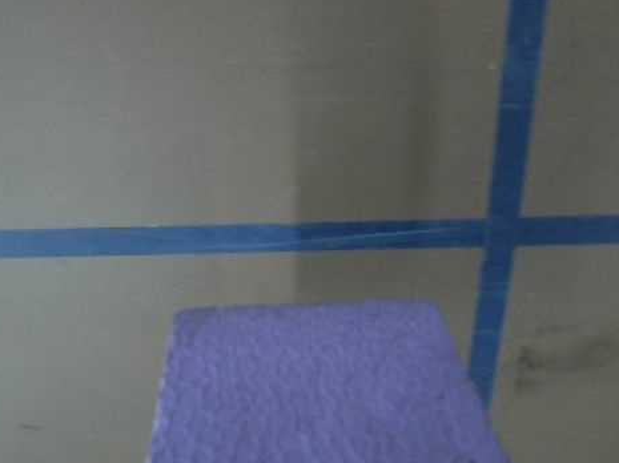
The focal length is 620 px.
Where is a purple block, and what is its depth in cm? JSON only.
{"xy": [325, 439], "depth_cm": 10.4}
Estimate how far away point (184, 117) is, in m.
0.179
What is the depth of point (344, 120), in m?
0.178
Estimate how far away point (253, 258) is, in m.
0.199
